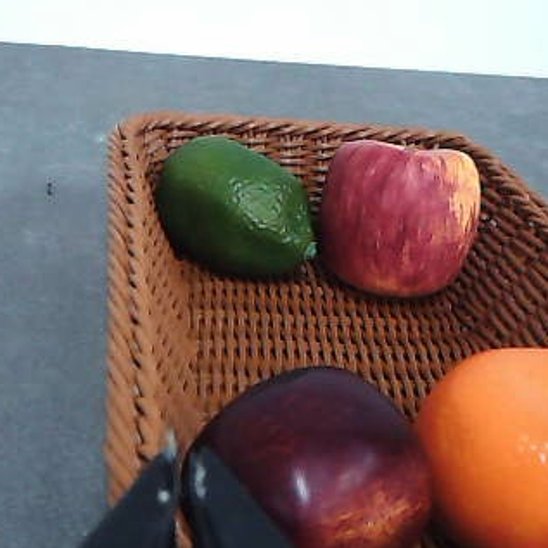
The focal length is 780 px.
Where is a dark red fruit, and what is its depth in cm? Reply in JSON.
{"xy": [322, 467], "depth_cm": 20.0}
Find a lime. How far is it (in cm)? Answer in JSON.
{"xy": [235, 206], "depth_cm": 35.0}
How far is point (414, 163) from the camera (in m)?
0.337
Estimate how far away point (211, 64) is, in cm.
70.0
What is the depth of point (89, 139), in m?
0.533
